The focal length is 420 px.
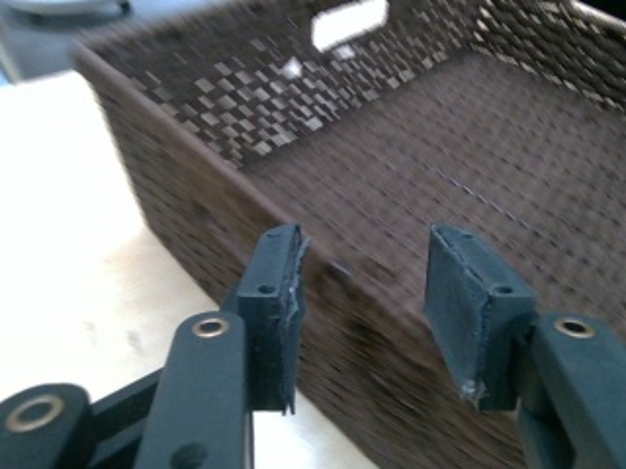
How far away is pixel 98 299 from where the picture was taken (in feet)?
0.82

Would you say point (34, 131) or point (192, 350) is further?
point (34, 131)

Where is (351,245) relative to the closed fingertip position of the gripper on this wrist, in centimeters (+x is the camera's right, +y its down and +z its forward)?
(1.2, 0.0, 15.9)

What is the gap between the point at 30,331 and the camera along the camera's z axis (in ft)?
0.78

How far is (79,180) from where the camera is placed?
1.023 feet

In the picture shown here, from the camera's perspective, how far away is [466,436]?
4.34 inches

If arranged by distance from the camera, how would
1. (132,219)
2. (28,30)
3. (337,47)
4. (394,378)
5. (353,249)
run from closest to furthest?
(394,378) → (353,249) → (132,219) → (337,47) → (28,30)

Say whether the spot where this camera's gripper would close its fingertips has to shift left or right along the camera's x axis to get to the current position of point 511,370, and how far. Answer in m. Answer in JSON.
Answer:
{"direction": "right", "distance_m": 0.023}

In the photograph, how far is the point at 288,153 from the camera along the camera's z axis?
12.73 inches

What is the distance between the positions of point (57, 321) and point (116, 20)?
5.776 ft

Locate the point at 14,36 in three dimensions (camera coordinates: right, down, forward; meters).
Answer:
(-1.083, -0.722, 1.539)

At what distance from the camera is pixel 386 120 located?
35.2 cm

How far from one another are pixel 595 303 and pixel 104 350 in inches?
11.15

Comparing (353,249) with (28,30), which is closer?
(353,249)

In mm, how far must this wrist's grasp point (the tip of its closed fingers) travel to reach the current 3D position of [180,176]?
104

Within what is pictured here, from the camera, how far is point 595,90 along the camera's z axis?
377 mm

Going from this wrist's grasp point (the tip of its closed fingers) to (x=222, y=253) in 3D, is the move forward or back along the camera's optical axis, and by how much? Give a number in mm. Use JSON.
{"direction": "forward", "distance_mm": 88}

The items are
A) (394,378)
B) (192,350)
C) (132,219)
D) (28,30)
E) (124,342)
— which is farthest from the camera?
(28,30)

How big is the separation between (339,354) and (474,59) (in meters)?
0.38

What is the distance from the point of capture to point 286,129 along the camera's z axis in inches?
12.76

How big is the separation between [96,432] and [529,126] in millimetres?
382

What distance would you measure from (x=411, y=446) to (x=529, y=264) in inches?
6.22

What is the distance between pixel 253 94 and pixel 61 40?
5.364 ft

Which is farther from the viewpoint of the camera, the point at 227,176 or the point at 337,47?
the point at 337,47

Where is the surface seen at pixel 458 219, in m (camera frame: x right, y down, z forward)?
(0.100, -0.010, 0.288)

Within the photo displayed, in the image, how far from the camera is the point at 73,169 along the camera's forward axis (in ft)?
1.05

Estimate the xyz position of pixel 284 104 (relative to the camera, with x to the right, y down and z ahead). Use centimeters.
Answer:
(-2.1, -9.6, 31.3)
